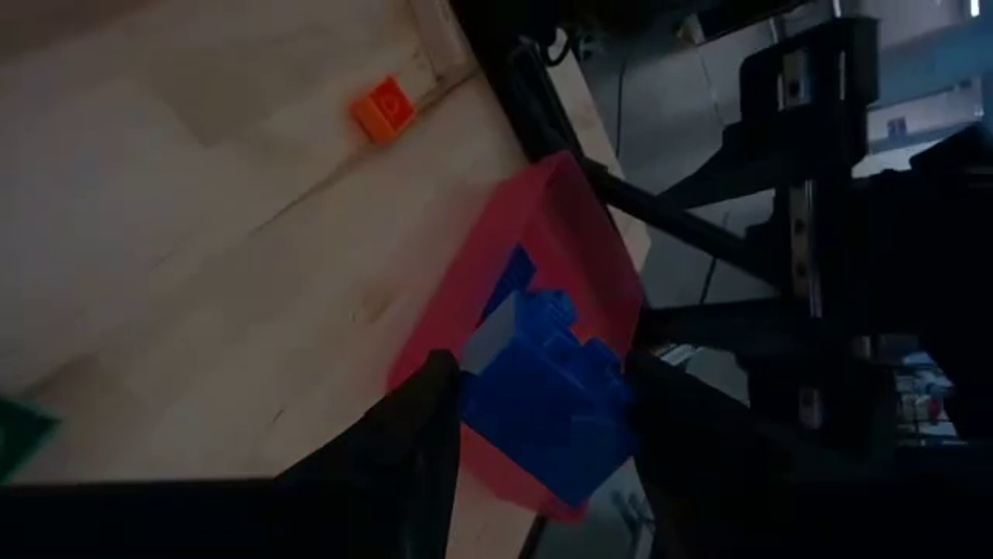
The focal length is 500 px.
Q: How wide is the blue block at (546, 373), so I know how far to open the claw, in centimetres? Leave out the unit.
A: 3.8
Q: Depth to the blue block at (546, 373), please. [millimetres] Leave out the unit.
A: 91
